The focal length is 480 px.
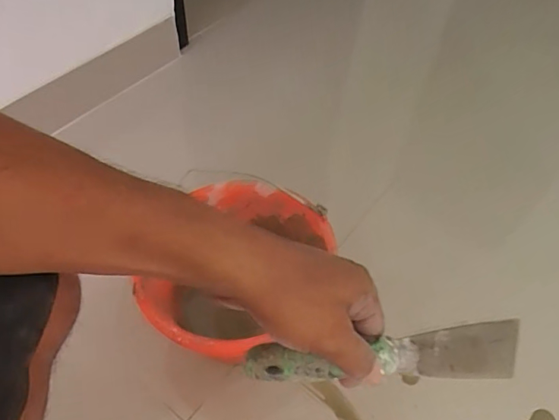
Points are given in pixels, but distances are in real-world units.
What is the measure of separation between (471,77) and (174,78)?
882 millimetres

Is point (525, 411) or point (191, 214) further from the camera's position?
point (525, 411)

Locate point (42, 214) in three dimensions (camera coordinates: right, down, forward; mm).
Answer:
(-124, 2, 250)

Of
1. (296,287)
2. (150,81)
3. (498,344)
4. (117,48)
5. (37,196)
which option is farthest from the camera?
(150,81)

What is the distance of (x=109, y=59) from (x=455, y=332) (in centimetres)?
79.6

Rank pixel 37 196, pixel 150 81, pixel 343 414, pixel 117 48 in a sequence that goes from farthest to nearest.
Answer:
1. pixel 150 81
2. pixel 117 48
3. pixel 343 414
4. pixel 37 196

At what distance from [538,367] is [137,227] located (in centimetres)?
65.2

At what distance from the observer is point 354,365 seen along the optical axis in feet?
1.02

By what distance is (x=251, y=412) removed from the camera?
621mm

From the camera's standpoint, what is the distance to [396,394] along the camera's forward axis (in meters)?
0.65

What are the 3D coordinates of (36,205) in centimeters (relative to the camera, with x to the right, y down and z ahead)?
(-12.6, -0.2, 24.8)

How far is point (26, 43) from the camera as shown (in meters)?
0.69

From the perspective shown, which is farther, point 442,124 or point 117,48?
point 442,124

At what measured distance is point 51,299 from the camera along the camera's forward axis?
0.30m

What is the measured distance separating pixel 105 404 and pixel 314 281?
447 millimetres

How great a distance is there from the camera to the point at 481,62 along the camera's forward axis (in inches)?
54.08

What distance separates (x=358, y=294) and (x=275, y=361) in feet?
0.26

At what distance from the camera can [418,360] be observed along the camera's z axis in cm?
35.1

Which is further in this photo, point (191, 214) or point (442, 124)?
point (442, 124)

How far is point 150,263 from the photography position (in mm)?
275

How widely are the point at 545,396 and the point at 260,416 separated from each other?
15.45 inches

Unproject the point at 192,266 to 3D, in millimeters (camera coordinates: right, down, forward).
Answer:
(-50, 32, 275)

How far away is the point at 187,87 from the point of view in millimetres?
1174
